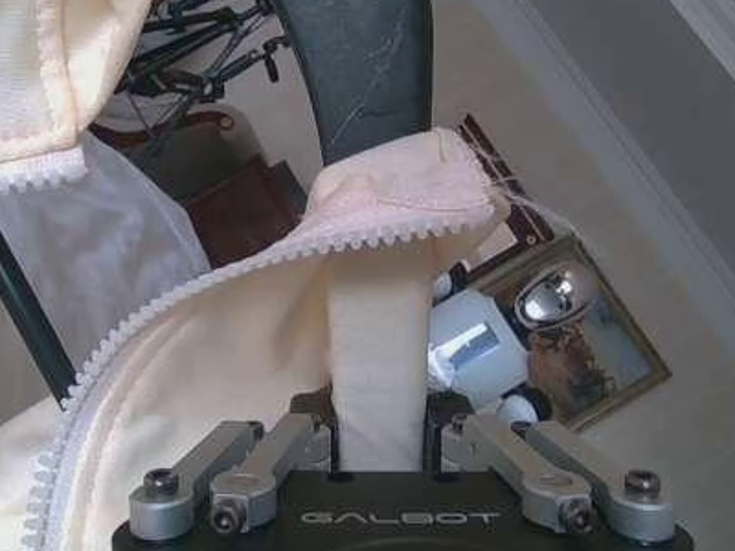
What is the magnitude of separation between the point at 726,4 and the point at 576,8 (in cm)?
84.3

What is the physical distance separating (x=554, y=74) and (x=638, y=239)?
0.951 metres

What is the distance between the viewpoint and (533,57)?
3732 millimetres

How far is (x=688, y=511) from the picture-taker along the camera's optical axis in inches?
126.62

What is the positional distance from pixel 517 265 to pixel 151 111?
1.825 meters

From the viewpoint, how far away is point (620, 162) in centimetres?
361.4

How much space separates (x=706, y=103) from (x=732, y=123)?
137 mm

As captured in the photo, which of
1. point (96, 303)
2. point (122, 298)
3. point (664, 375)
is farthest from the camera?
point (664, 375)

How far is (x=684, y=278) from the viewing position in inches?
137.63

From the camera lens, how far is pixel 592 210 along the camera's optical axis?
3573 mm

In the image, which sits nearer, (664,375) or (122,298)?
(122,298)

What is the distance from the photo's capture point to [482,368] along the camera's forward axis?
1838mm

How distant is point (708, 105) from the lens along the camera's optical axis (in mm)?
2875

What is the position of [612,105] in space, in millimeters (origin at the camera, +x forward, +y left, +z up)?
(3564, -1211, 845)

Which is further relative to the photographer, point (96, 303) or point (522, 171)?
point (522, 171)

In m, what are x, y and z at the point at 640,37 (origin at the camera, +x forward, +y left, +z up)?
(3.029, -1.151, 1.008)

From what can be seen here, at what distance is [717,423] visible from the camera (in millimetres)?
3364

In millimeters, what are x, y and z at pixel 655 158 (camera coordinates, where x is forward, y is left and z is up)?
(3479, -1379, 564)

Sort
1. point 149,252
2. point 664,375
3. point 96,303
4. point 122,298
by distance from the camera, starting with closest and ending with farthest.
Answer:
point 96,303, point 122,298, point 149,252, point 664,375

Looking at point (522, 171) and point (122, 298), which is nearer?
point (122, 298)

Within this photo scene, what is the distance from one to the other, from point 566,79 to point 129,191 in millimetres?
3007

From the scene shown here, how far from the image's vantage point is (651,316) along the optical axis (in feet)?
11.370

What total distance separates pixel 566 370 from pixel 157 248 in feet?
8.583
